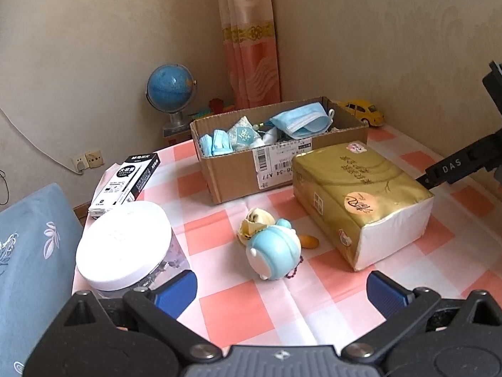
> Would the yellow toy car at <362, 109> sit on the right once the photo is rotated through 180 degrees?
No.
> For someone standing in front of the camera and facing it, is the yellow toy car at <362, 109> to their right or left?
Left.
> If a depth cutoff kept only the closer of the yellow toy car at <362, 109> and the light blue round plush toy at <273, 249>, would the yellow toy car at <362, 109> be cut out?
Yes.
